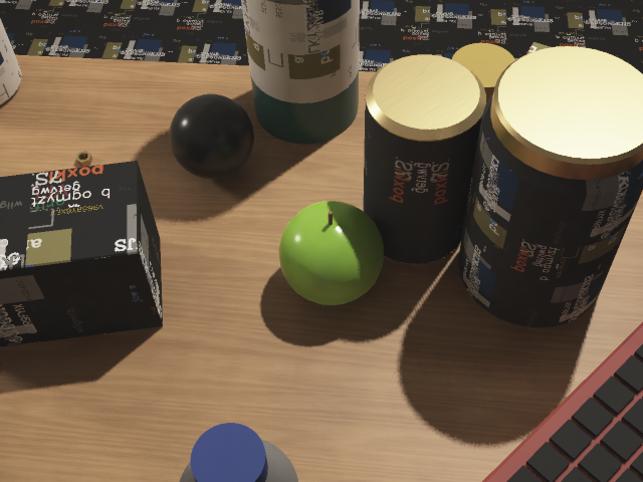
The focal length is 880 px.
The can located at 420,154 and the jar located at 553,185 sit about 8 cm from each other.
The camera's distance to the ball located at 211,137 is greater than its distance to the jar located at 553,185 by 14 cm.
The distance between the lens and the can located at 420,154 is 47 cm.
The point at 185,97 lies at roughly 65 cm from the camera.
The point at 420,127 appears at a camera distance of 46 cm.
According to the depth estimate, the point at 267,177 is 61 cm from the camera.
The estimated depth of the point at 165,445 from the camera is 49 cm.
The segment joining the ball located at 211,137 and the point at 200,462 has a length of 26 cm.
